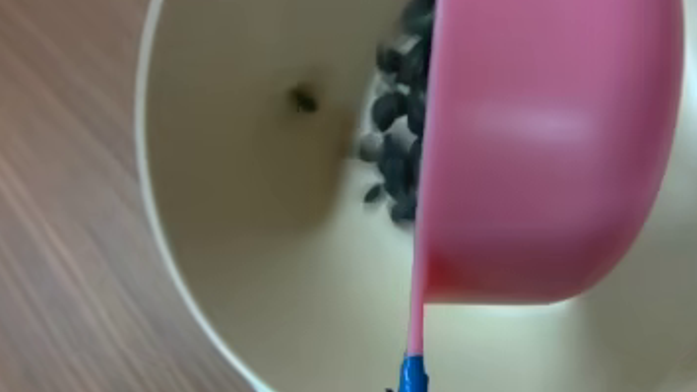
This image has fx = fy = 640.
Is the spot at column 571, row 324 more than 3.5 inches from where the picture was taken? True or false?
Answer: True.
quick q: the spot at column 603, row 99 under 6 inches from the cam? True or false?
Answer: True.
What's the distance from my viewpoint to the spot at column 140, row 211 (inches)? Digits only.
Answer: 12.3
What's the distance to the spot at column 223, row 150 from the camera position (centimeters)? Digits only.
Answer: 18.9
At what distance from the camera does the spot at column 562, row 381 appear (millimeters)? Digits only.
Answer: 148
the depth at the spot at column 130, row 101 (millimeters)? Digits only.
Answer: 323
